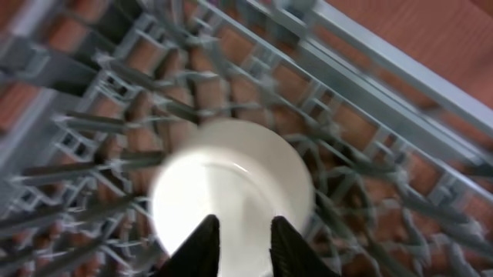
[request] Need depth of the dish rack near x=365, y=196 from the camera.
A: 23 centimeters
B: 11 centimeters
[reply] A
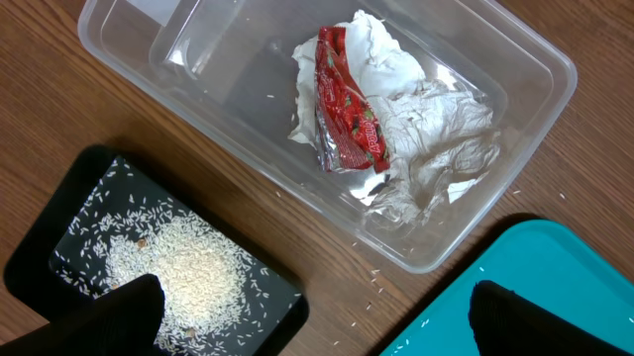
[request] Need depth of the red wrapper from the camera.
A: 16 centimeters
B: 9 centimeters
C: 50 centimeters
D: 28 centimeters
[reply] D
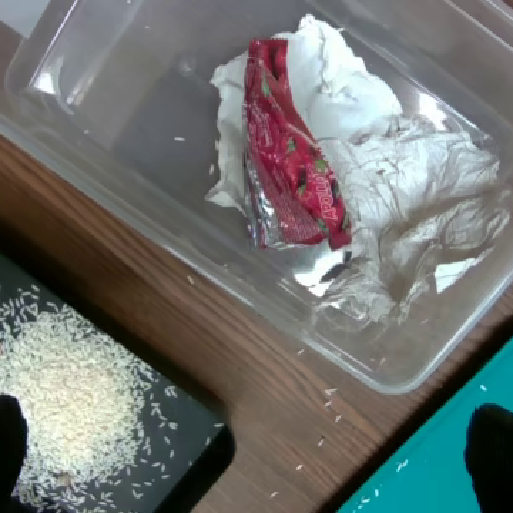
[request] Need depth of the red wrapper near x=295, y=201 from the camera.
A: 28 centimeters
B: 16 centimeters
[reply] A
